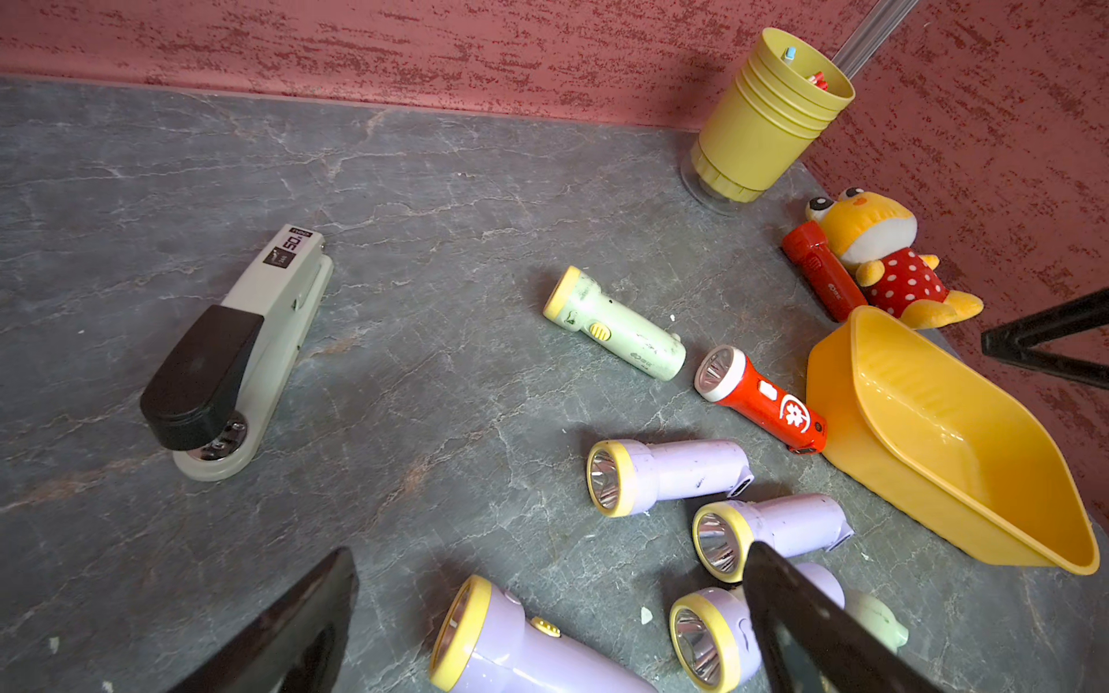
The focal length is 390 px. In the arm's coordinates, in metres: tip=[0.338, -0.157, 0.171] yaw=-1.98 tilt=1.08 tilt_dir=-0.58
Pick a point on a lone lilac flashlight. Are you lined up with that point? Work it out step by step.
Lone lilac flashlight: pixel (498, 643)
Where the gripper would land if it went straight down: (473, 591)
Error right in the image: about 0.014 m
Error up in the image: about -0.019 m
Image right, in the arm's axes = (cos(yaw), sin(yaw)) = (cos(-1.98), sin(-1.98)) = (-0.398, -0.917)
Image up, in the arm's axes = (-sin(yaw), cos(yaw)) = (0.917, -0.398)
Move = error right * image right + error up * image up = 0.014 * (-0.398, -0.917) + (-0.019) * (0.917, -0.398) = (-0.023, -0.005) m
New position = tip + move = (0.338, -0.157) + (-0.023, -0.005) = (0.315, -0.162) m
Length of the move = sqrt((-0.023)^2 + (-0.005)^2) = 0.024 m
Lined up (within 0.02 m)? 0.024 >= 0.02, so no
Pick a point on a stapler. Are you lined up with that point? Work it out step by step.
Stapler: pixel (239, 347)
Where the gripper would land if it went straight down: (473, 591)
Error right in the image: about -0.130 m
Error up in the image: about 0.095 m
Image right, in the arm's axes = (cos(yaw), sin(yaw)) = (cos(-1.98), sin(-1.98)) = (-0.398, -0.917)
Image up, in the arm's axes = (-sin(yaw), cos(yaw)) = (0.917, -0.398)
Move = error right * image right + error up * image up = -0.130 * (-0.398, -0.917) + 0.095 * (0.917, -0.398) = (0.139, 0.081) m
New position = tip + move = (0.338, -0.157) + (0.139, 0.081) = (0.477, -0.076) m
Length of the move = sqrt(0.139^2 + 0.081^2) = 0.161 m
Lined up (within 0.02 m)? 0.161 >= 0.02, so no
